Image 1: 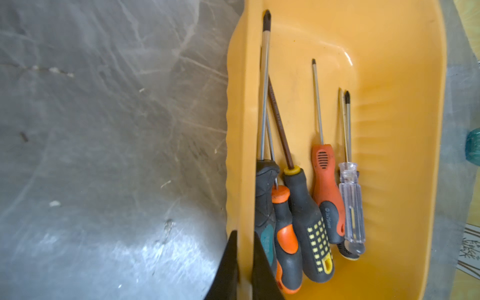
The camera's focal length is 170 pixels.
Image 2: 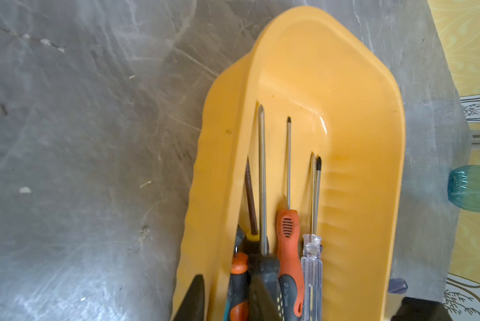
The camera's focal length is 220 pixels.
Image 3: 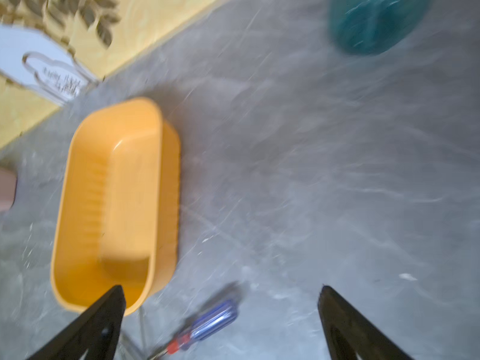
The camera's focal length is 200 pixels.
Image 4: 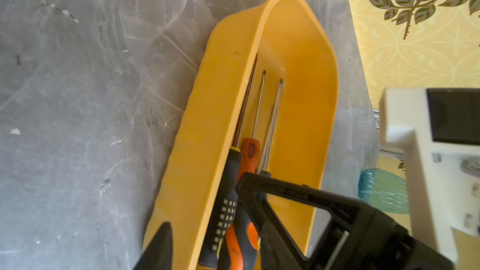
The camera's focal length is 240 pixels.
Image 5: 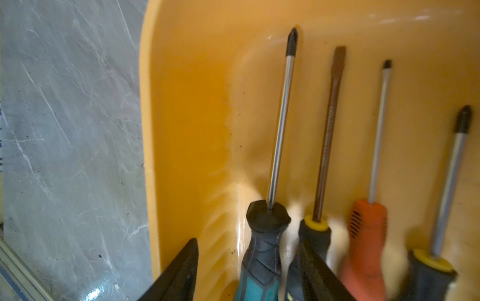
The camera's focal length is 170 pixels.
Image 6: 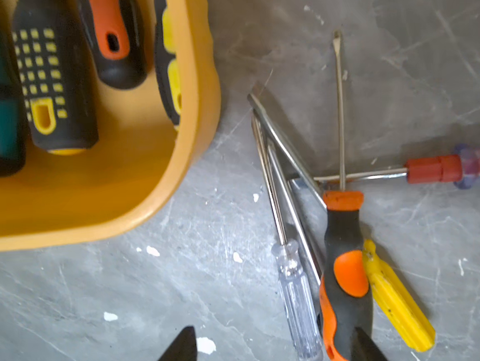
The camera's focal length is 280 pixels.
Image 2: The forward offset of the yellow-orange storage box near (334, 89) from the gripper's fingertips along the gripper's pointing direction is 129 millimetres.
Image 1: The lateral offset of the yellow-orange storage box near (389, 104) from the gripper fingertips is 135 millimetres to the right.
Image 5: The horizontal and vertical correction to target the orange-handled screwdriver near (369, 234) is 75 millimetres to the right and 3 millimetres up.
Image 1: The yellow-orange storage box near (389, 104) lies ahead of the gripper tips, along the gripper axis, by 90 millimetres.
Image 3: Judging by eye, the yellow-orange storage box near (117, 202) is 334 millimetres from the camera.
